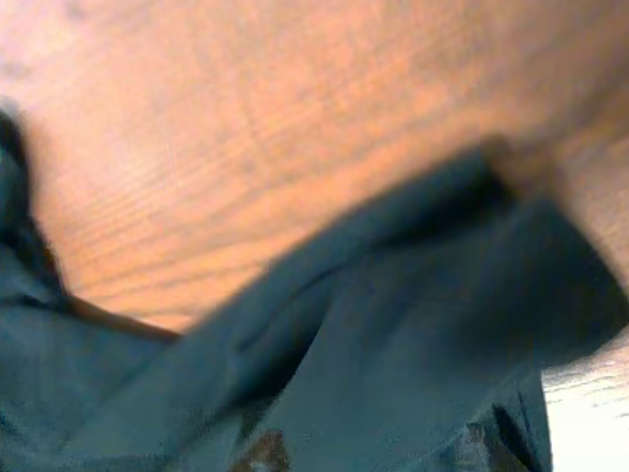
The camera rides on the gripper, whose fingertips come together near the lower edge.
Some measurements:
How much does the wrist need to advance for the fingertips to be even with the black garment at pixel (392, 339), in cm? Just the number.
13.1
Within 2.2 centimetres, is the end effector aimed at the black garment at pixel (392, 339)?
No
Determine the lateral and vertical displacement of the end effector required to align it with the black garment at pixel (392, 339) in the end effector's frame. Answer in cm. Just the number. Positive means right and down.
0.9, 5.3
